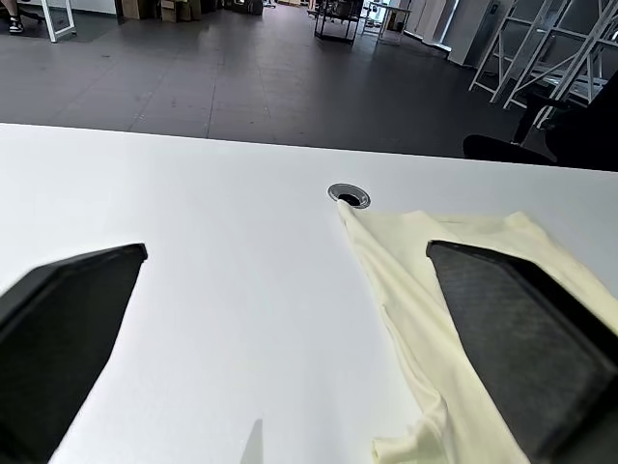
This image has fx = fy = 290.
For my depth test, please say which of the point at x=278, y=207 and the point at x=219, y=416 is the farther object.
The point at x=278, y=207 is deeper.

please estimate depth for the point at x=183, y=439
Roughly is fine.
Roughly 17 cm.

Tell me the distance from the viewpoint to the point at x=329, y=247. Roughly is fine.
Its depth is about 33 cm.

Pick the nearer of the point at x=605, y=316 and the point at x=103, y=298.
It's the point at x=103, y=298.

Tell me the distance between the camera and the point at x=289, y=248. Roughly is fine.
Roughly 31 cm from the viewpoint.

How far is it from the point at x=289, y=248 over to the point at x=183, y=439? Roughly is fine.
Roughly 19 cm.

